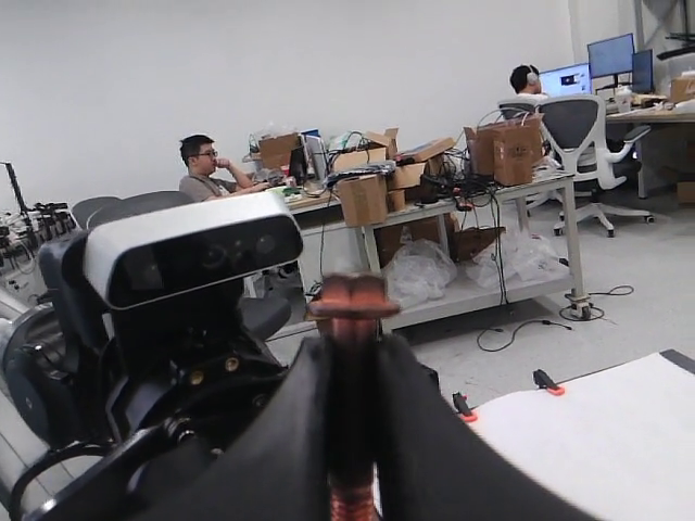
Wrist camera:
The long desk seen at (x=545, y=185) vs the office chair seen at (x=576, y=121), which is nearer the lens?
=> long desk
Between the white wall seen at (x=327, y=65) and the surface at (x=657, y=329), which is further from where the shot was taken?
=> white wall seen at (x=327, y=65)
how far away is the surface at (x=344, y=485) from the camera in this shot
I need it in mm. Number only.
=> 107
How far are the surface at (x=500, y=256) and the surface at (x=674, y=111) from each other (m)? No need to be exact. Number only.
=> 1.81
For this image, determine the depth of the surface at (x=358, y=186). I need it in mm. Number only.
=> 2201
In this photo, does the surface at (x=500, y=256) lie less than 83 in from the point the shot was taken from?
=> no
